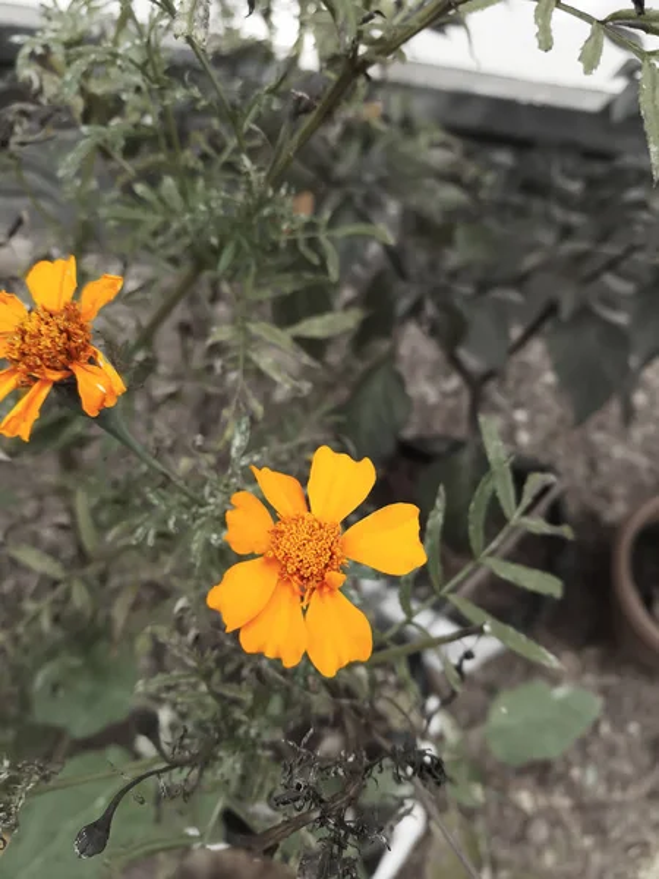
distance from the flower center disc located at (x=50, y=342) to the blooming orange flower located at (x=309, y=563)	6.3 cm
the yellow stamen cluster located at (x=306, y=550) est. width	1.4 cm
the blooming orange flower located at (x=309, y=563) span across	4.0 cm
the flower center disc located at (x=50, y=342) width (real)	1.7 cm
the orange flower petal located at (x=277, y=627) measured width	1.4 cm
